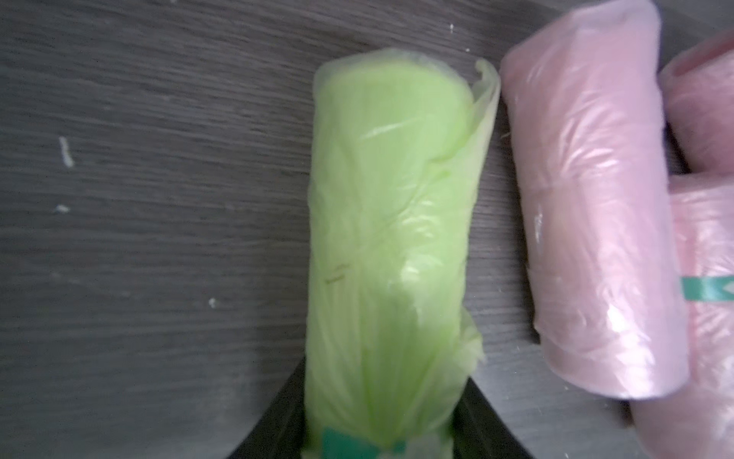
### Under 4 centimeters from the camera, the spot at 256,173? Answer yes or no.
no

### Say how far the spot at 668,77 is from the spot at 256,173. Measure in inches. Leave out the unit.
9.1

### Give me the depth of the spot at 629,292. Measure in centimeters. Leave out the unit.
9.5

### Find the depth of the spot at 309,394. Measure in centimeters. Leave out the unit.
6.6

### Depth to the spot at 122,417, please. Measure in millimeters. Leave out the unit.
87

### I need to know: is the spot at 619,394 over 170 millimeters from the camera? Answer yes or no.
no

